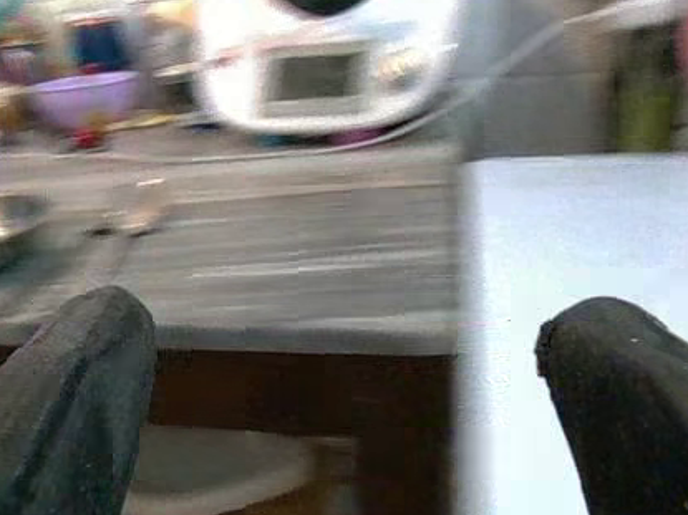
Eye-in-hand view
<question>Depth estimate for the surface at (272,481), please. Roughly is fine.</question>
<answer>around 0.74 m</answer>
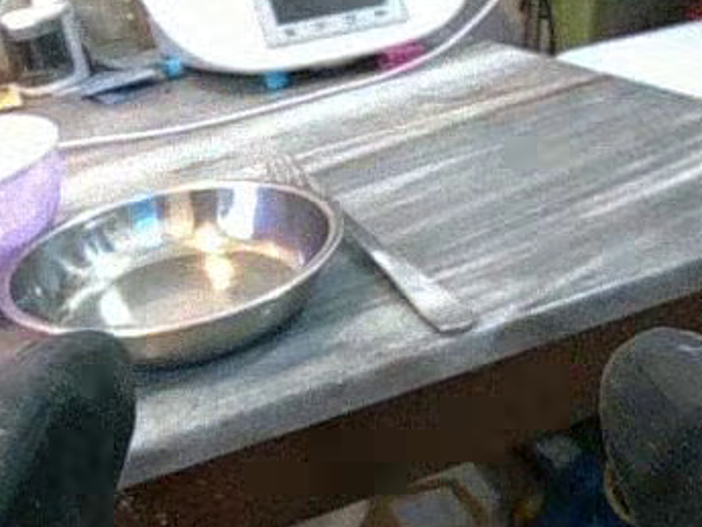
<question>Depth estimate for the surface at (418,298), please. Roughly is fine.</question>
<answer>around 0.34 m</answer>
